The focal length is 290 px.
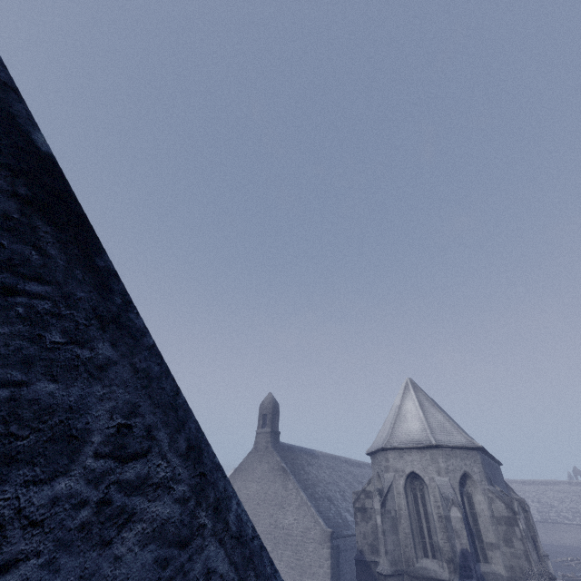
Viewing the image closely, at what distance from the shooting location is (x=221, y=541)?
178 cm

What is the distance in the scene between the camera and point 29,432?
1293 millimetres

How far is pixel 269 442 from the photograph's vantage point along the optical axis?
1005 inches

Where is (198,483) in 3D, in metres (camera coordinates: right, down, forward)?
(-0.57, 1.19, 1.79)

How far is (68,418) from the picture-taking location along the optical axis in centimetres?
141

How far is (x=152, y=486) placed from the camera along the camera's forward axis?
5.24 feet

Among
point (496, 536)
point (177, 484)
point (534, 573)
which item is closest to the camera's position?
point (177, 484)

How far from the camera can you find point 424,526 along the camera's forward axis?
1461 cm

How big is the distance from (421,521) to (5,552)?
1902 centimetres

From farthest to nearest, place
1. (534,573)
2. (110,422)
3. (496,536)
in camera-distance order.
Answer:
(496,536)
(534,573)
(110,422)

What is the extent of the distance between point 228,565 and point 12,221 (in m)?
2.30

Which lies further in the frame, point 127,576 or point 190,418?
point 190,418

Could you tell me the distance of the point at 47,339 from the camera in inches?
57.4

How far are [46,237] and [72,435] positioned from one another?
106 centimetres

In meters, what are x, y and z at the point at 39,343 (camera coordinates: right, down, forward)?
(-1.23, 0.26, 1.43)

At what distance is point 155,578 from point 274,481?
1021 inches

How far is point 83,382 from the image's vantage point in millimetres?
1513

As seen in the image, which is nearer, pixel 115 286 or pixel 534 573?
pixel 115 286

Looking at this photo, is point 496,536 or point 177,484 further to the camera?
point 496,536

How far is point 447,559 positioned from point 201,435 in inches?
703

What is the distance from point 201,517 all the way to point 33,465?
0.96 metres

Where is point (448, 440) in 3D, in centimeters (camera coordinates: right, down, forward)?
(868, 828, 1602)

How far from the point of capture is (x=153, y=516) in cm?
155
